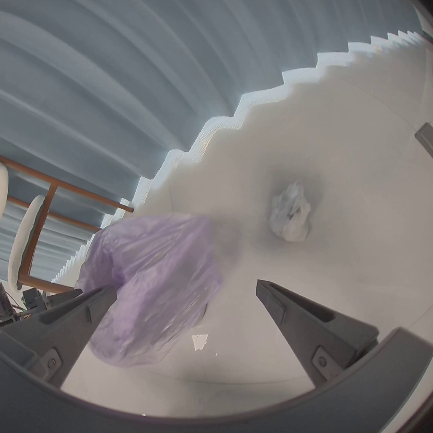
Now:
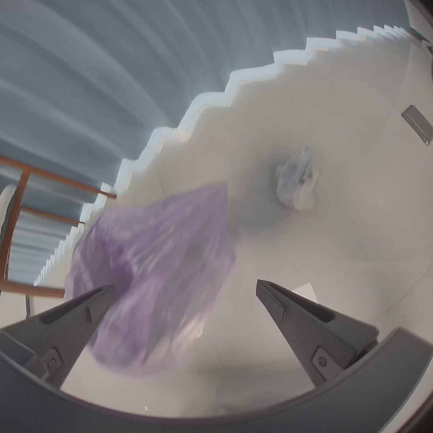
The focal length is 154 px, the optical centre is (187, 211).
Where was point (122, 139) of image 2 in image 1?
[139, 161]
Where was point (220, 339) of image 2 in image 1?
[207, 353]
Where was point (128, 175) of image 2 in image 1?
[145, 192]
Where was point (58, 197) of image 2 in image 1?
[81, 206]
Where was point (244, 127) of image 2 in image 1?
[249, 153]
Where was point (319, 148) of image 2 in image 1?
[320, 177]
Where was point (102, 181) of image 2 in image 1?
[121, 196]
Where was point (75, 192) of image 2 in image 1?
[97, 203]
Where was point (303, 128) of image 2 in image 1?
[307, 154]
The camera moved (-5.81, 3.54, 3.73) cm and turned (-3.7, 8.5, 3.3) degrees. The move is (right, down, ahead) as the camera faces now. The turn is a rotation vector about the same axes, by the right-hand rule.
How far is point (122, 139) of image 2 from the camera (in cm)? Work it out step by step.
In image 1: (139, 161)
Lens distortion: too large to triangulate
Depth ≈ 53.5 cm
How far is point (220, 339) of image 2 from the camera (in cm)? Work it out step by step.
In image 1: (207, 353)
Lens distortion: too large to triangulate
Depth ≈ 30.9 cm
